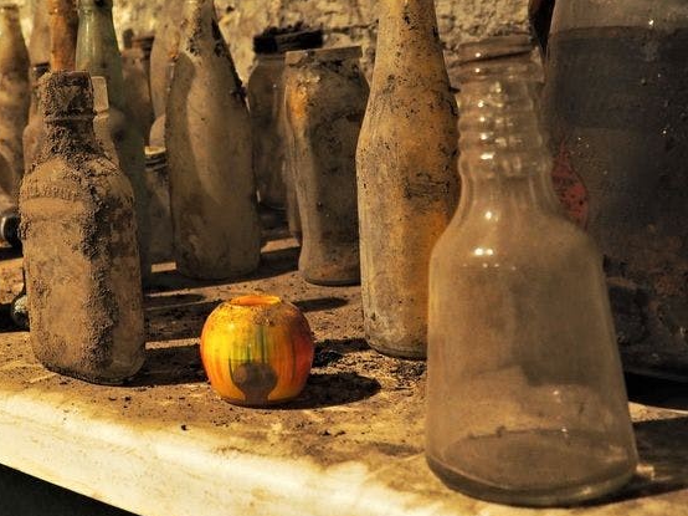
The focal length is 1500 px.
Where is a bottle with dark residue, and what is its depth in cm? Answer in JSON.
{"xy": [405, 146], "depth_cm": 88.3}
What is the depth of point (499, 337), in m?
0.728
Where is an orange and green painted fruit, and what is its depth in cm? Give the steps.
Pixel: (257, 350)
Endpoints: (205, 325), (307, 374)
Size in the image = √((307 - 205)² + (374 - 325)²) = 113 px
Real size ≈ 6.3 cm
Depth = focal length × real size / size in the image = 1500 × 6.3 / 113 = 83.6 cm
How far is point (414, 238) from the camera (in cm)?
88.4
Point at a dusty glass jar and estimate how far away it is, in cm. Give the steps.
Pixel: (519, 315)
Endpoints: (493, 39), (538, 505)
Size in the image = √((538 - 493)² + (505 - 39)²) = 468 px
Real size ≈ 22.6 cm
Depth = focal length × real size / size in the image = 1500 × 22.6 / 468 = 72.4 cm
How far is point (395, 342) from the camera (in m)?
0.900
